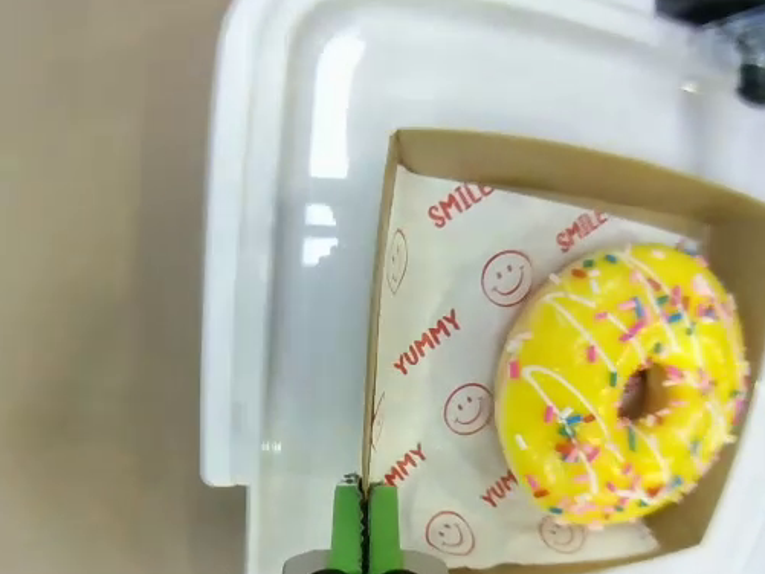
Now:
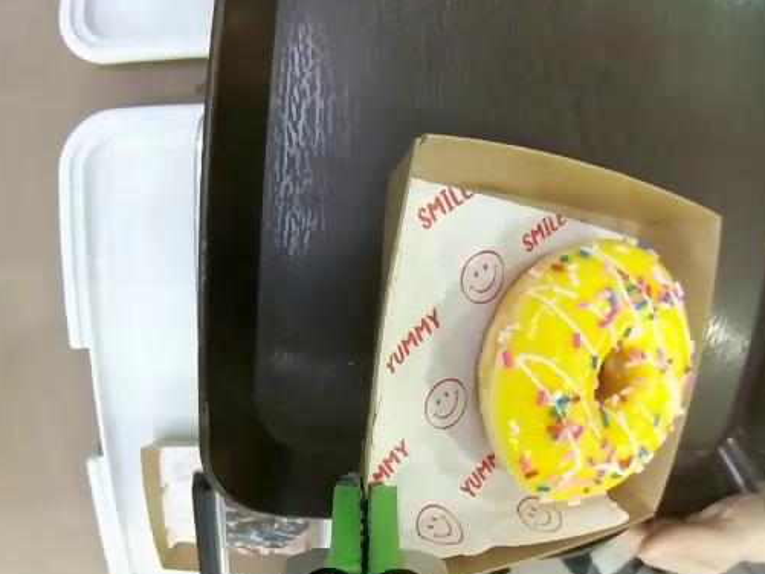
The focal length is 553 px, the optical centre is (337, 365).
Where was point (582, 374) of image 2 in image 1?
moved
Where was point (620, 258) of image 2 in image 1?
moved
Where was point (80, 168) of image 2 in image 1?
[290, 20]
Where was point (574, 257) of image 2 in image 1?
moved
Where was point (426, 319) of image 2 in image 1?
moved
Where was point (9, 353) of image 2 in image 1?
[43, 445]
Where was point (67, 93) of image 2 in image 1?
out of view
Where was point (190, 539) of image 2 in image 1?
out of view
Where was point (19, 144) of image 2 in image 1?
out of view
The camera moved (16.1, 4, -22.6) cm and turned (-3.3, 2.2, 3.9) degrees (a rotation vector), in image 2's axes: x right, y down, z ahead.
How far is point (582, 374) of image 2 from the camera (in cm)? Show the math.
Match in image 1: it moved, so can't triangulate
Depth by eye ≈ 15.3 cm
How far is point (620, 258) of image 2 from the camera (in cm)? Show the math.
Match in image 1: it moved, so can't triangulate
Depth by eye ≈ 15.7 cm
